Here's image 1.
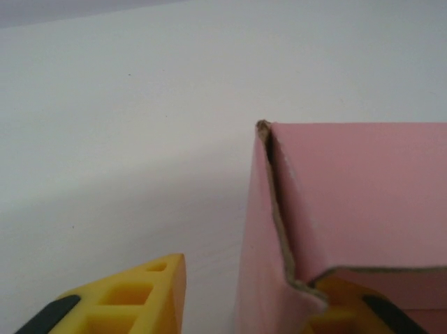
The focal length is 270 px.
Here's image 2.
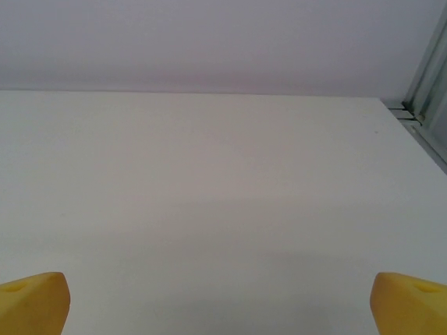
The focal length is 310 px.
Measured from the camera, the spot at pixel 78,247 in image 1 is 14.7 centimetres away.
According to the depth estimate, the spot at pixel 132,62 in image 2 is 45.0 centimetres from the camera.
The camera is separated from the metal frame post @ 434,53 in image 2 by 42.9 centimetres.
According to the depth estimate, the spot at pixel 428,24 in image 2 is 41.5 centimetres from the camera.
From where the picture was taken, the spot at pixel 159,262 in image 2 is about 21.7 centimetres away.
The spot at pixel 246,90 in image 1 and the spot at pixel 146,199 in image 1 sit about 13.9 centimetres from each other.
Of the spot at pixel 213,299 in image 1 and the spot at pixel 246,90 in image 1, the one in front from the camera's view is the spot at pixel 213,299 in image 1.
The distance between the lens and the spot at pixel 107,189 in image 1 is 17.3 centimetres.
